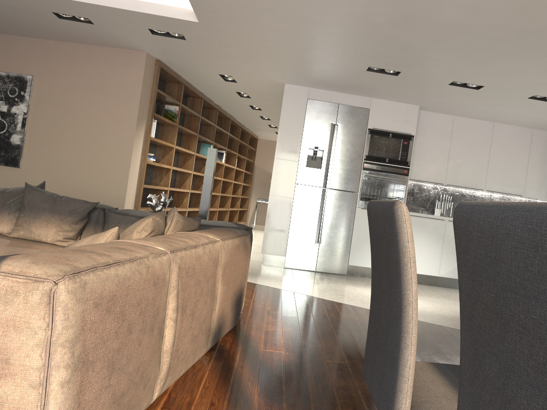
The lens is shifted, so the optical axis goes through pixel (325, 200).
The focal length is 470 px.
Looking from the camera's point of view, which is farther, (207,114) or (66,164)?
(207,114)

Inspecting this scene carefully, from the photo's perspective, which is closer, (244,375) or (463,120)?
(244,375)

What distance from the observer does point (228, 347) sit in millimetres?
2820

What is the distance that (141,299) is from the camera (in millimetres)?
1623

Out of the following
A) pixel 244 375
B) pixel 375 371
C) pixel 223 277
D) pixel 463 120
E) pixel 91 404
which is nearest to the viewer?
pixel 375 371

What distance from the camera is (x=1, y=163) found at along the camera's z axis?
5871 mm

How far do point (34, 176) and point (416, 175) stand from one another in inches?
200

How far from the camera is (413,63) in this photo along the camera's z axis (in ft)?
15.8

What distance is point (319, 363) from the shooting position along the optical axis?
9.07ft

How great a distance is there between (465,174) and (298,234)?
8.61ft

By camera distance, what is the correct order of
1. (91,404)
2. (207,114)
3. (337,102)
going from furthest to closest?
(207,114) > (337,102) > (91,404)

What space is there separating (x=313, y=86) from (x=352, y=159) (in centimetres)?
112

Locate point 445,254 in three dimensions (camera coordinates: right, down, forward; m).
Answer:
(1.70, 0.77, 6.65)

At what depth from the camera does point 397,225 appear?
108cm

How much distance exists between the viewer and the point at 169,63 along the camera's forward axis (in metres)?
6.24

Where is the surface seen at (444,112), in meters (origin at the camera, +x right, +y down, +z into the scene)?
(1.74, -1.27, 6.83)

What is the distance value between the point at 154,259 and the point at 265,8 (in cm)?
287

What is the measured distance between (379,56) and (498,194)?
11.5ft

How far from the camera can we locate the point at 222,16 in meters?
4.29

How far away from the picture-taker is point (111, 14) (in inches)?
183

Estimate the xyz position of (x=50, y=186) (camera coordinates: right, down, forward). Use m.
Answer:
(-3.42, -0.18, 5.86)

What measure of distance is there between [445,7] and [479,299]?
3.31m

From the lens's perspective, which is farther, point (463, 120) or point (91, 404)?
point (463, 120)
